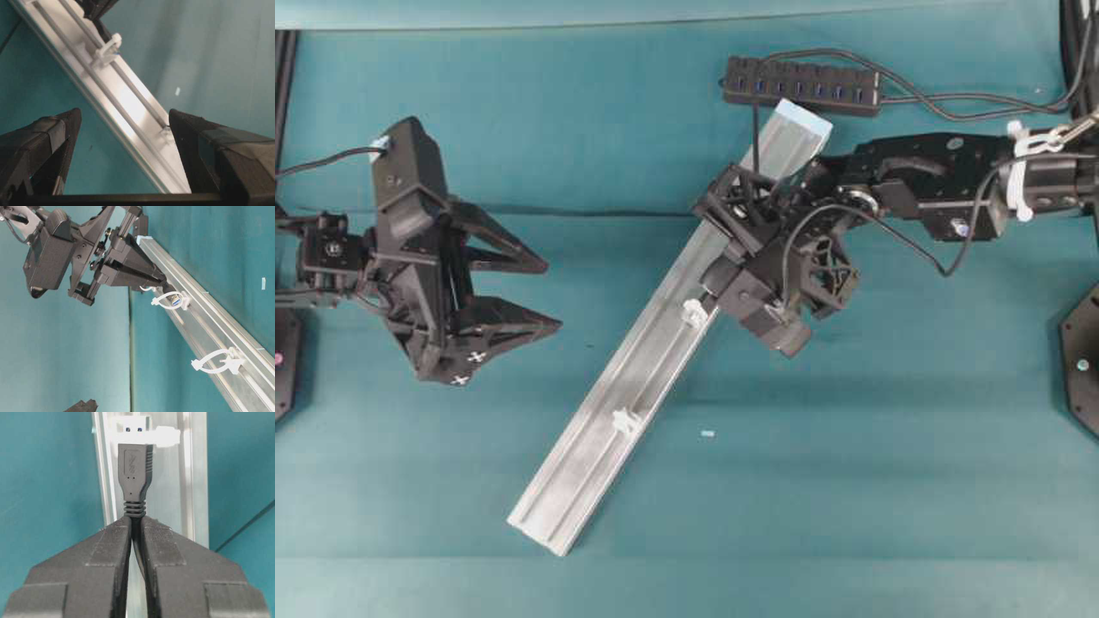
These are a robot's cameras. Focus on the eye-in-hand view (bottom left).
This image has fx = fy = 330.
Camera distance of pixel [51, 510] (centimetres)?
That's 19.9cm.
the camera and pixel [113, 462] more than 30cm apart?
Nope.
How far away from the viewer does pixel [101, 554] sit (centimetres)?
Around 10.4cm.
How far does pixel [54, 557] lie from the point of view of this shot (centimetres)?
Around 10.0cm.
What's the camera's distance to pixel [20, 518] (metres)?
Approximately 0.194m.
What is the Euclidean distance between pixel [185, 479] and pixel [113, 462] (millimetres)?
Around 46mm, point to point.
